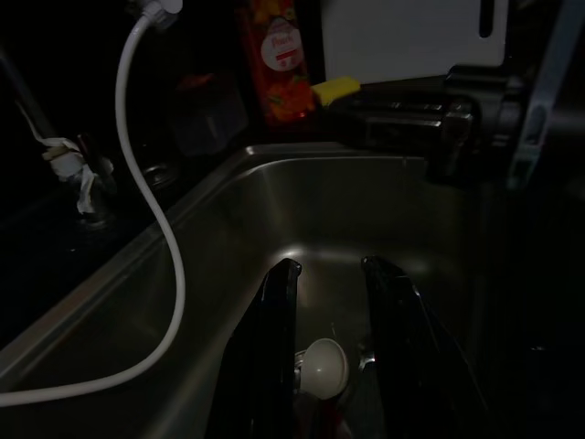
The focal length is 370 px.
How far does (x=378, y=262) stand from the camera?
0.096m

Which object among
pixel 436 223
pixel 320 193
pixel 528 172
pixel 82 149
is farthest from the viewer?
pixel 320 193

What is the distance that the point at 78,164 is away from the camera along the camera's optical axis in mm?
420

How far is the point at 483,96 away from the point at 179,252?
1.311ft

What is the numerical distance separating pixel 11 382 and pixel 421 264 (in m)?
0.520

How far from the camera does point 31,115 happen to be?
39.5 cm

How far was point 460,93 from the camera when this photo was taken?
0.541 feet

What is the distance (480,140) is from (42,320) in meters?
0.419

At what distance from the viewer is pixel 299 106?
0.644 metres

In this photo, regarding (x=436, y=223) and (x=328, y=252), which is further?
(x=328, y=252)

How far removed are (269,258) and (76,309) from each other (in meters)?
0.315

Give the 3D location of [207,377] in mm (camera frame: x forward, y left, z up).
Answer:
(497, 120, -219)

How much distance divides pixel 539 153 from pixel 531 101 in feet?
0.070

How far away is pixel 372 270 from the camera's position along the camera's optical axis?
94 mm

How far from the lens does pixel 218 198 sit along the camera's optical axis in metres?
0.564

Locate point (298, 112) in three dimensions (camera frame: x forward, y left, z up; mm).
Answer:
(645, -4, 177)

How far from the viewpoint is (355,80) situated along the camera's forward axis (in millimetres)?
687

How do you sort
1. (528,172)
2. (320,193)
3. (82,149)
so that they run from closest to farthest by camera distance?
(528,172), (82,149), (320,193)

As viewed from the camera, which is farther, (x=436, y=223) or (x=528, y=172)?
(x=436, y=223)

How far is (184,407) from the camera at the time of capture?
1.525 ft

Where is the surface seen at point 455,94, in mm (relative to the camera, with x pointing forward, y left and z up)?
(166, -72, 54)

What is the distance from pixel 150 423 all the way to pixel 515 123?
482 mm

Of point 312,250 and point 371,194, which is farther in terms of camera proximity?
point 312,250
